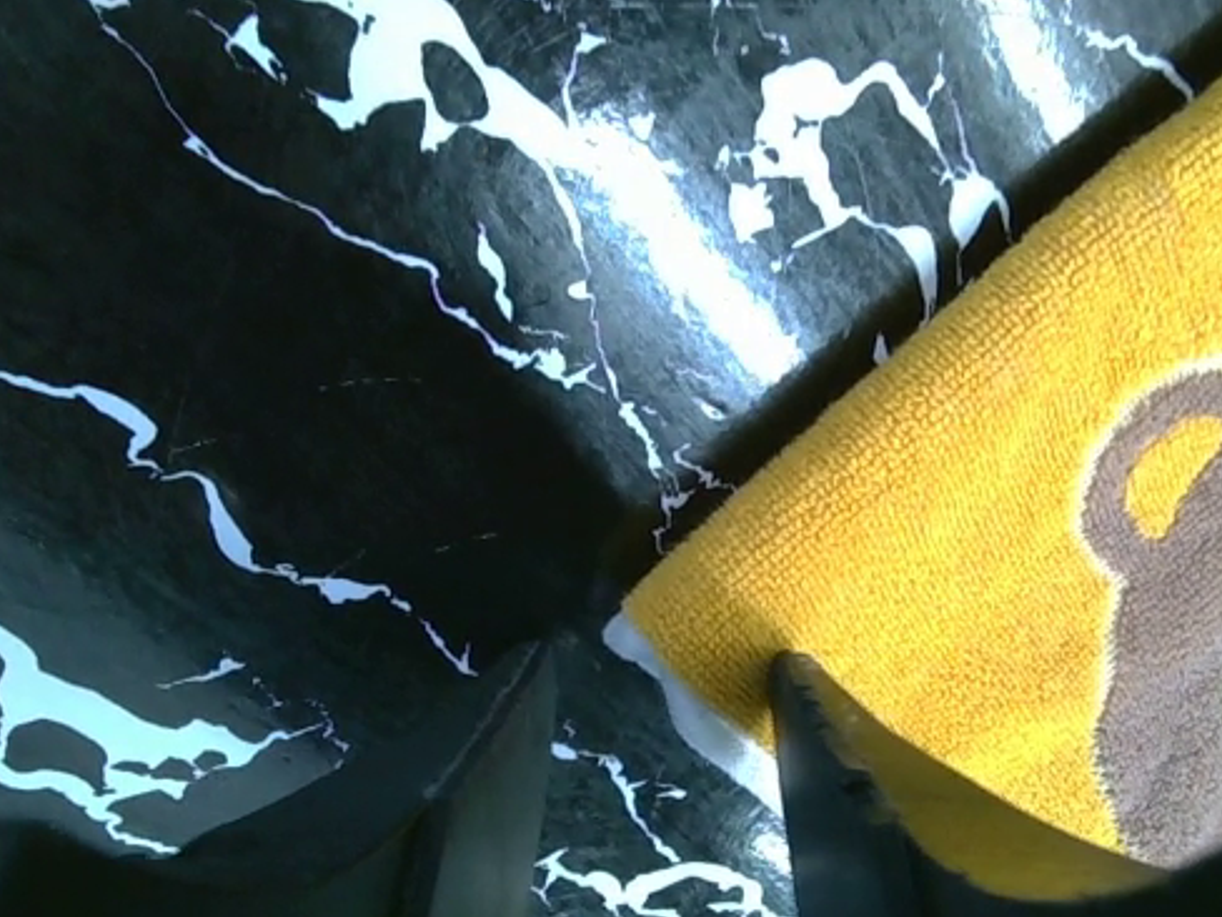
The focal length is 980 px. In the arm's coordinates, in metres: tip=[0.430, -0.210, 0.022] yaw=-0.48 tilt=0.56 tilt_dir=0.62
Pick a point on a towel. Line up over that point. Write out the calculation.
Towel: pixel (1128, 544)
Going straight down, the gripper lands at: (659, 674)
Error right in the picture ≈ 0.080 m
Error up in the picture ≈ 0.016 m
Picture right, in the arm's axes = (cos(yaw), sin(yaw)) = (cos(-0.48), sin(-0.48)) = (0.887, -0.462)
Picture up, in the arm's axes = (-sin(yaw), cos(yaw)) = (0.462, 0.887)
Move = error right * picture right + error up * picture up = 0.080 * (0.887, -0.462) + 0.016 * (0.462, 0.887) = (0.078, -0.023) m
New position = tip + move = (0.430, -0.210) + (0.078, -0.023) = (0.508, -0.233) m
Length of the move = sqrt(0.078^2 + (-0.023)^2) = 0.081 m
Lined up before the move (within 0.02 m)? 0.081 >= 0.02, so no
